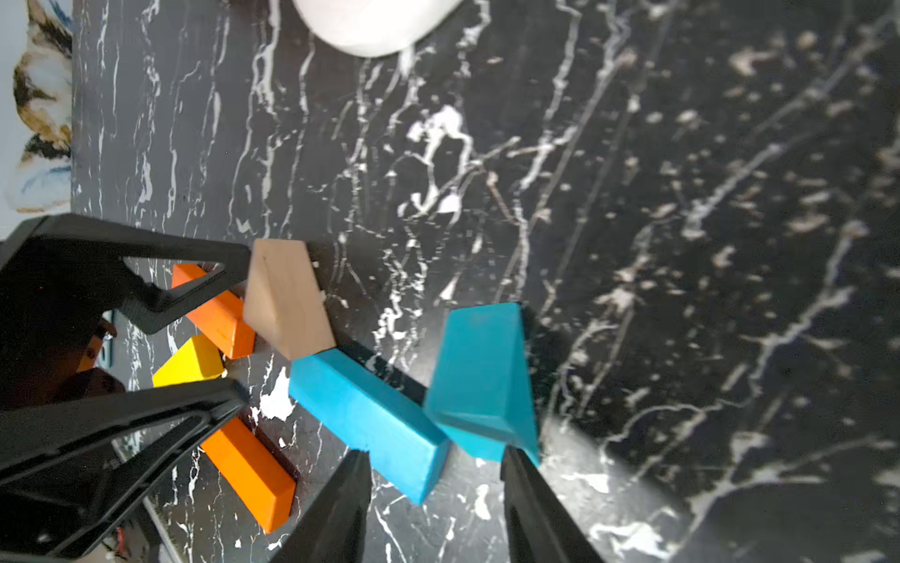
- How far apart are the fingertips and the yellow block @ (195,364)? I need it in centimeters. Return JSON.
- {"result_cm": 21.4}
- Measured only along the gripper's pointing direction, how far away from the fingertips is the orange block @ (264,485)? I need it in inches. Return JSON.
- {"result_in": 2.2}
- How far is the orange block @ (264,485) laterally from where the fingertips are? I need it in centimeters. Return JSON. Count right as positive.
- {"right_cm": -10.4}
